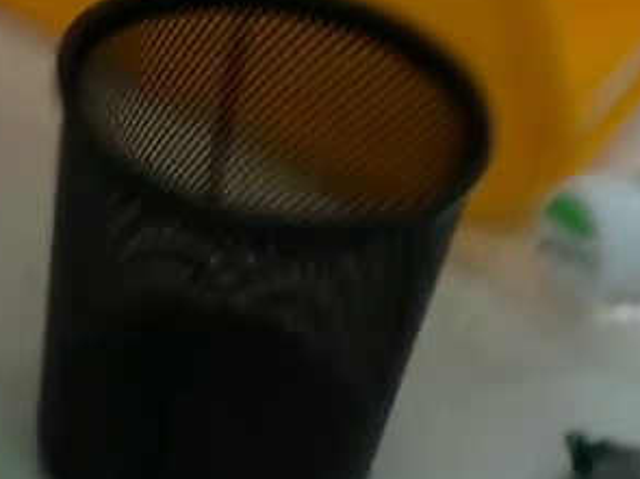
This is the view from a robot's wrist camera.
Let me check the distance from point <534, 204> to the pen holder @ <233, 317>. Measure in cm.
=> 16.3 centimeters
what depth is point <599, 295> at
Measure in cm.
=> 35.0 centimeters
Is the pen holder @ <233, 317> more than 50 centimeters from where the picture was taken?
=> no
